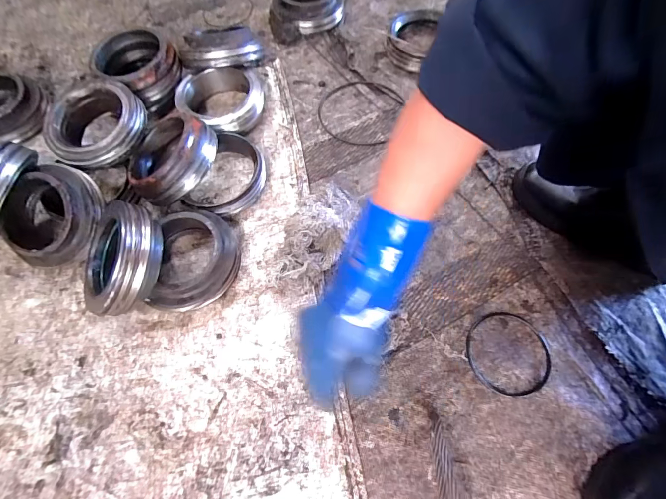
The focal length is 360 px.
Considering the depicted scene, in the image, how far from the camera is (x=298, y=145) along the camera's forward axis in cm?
63.9

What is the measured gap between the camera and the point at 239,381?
0.487 meters

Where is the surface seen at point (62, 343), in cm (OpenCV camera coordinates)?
(-39.0, 13.5, 51.2)

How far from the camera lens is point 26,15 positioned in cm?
85.9

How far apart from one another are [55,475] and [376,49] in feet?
2.891

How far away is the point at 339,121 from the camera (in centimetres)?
66.4

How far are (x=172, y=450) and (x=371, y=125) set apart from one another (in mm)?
595

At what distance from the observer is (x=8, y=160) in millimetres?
525

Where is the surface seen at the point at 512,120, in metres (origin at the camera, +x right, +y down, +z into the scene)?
(0.129, -0.093, 0.256)

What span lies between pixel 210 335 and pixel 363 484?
0.280 meters

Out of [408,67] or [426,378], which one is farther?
[408,67]

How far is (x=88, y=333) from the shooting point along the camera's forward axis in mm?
515

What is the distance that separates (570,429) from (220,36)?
80.4 cm

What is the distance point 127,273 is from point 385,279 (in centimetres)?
32.2

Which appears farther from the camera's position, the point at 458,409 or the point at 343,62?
the point at 343,62

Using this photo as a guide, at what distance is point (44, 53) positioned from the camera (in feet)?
2.571

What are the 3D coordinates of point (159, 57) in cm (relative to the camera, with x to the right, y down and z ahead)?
(-30.8, -34.1, 63.1)

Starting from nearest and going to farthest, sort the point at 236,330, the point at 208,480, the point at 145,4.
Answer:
the point at 208,480 < the point at 236,330 < the point at 145,4

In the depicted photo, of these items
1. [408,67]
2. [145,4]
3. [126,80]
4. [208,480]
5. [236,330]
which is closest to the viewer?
[208,480]

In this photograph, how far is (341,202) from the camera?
0.548 metres

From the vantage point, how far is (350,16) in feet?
2.606

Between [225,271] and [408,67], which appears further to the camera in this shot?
[408,67]
